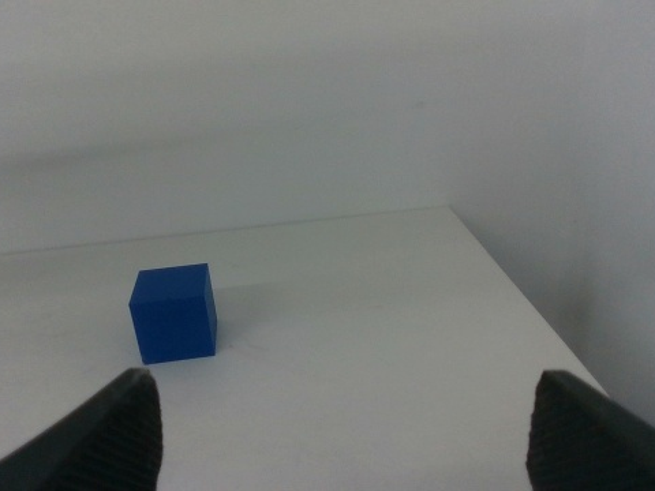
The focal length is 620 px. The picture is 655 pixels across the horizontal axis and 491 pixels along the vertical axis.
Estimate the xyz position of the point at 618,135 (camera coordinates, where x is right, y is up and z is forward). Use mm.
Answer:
(273, 103, 592)

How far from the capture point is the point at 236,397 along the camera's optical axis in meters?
0.41

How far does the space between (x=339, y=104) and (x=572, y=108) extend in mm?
246

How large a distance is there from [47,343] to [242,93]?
0.963 ft

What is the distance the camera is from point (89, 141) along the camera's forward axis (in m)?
0.61

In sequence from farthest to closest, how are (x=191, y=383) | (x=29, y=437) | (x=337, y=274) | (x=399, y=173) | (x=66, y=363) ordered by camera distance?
(x=399, y=173) → (x=337, y=274) → (x=66, y=363) → (x=191, y=383) → (x=29, y=437)

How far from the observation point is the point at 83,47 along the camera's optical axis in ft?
1.87

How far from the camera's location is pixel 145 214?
0.65 m

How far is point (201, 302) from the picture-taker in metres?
0.43

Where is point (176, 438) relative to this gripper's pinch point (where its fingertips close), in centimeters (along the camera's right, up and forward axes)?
(-9.5, -8.4, 25.2)

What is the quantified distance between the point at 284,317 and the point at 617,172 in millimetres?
351

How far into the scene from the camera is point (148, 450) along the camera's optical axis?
10.9cm

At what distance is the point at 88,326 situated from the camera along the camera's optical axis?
0.50 m

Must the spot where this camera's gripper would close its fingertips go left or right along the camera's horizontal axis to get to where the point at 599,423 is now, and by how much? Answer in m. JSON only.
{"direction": "right", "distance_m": 0.038}

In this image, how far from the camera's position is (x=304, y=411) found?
1.275 ft

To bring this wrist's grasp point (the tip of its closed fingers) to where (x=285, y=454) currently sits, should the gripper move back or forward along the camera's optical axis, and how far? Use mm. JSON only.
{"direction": "forward", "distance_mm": 236}

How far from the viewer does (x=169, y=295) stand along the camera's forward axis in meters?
0.43

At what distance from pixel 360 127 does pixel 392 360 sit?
0.941ft

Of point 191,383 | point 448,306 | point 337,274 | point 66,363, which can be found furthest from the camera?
point 337,274

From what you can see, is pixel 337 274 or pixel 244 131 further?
pixel 244 131

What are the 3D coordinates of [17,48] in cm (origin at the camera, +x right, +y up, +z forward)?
(-28.6, 18.2, 56.3)

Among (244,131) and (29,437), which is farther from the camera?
(244,131)

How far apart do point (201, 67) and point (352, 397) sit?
0.36 metres

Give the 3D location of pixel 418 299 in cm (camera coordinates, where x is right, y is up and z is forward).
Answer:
(7.5, -4.4, 51.0)

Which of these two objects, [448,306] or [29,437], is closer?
[29,437]

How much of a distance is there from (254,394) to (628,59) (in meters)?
0.44

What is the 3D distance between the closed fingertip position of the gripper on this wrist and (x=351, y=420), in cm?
27.0
